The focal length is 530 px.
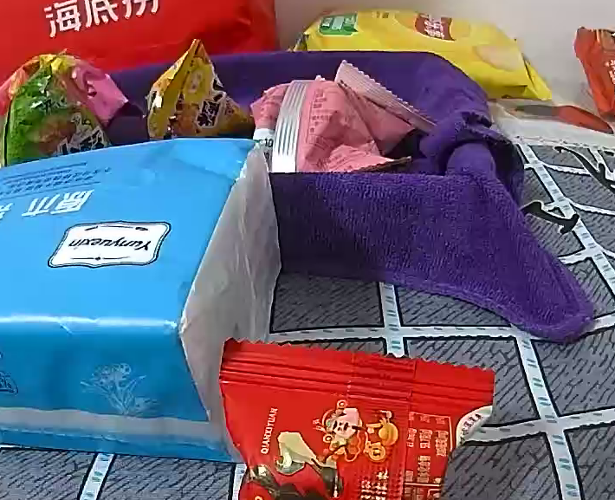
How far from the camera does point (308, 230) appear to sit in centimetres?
18.5

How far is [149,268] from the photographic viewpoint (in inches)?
4.31

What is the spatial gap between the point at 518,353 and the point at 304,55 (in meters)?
0.264

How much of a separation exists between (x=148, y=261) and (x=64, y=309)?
2.1 cm

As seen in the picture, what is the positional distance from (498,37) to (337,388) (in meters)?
0.383

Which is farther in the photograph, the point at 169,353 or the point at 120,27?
the point at 120,27

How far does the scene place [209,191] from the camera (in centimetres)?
13.3

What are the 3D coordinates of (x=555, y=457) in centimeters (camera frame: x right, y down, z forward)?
(6.6, 5.2, 12.2)

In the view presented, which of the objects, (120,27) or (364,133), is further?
(120,27)

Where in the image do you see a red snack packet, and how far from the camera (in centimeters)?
[346,494], 9.1 centimeters

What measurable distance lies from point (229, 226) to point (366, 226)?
0.208 feet

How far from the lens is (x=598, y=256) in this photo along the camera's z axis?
0.187 meters

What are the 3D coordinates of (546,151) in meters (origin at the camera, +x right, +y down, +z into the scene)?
(0.126, -0.060, 0.268)

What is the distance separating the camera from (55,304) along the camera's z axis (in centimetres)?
10.5

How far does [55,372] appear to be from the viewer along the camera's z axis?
0.358ft

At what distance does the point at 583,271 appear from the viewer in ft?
0.605

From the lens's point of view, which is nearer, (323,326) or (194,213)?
(194,213)

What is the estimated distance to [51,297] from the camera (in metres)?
0.106
